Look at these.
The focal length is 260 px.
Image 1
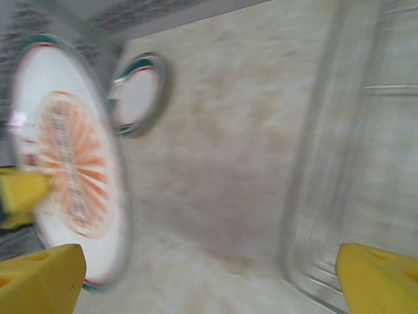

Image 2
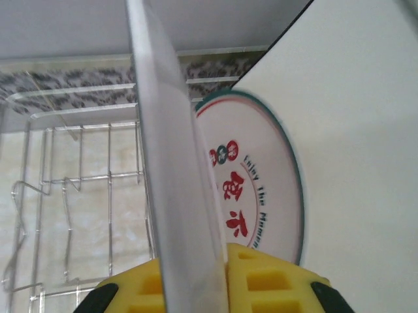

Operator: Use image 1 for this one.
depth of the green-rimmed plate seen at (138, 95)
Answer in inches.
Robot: 22.1
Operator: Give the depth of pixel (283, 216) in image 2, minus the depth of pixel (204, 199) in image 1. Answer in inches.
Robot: -10.0
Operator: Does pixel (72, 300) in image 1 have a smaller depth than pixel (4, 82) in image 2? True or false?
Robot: True.
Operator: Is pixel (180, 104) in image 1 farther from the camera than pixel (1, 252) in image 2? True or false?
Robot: True.
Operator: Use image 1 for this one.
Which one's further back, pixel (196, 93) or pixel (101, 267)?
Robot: pixel (196, 93)
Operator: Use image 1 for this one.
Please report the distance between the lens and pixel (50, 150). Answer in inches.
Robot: 8.1
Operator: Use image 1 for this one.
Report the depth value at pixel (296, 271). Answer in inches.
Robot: 11.6
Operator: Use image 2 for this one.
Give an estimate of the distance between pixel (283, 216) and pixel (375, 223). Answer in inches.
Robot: 1.8
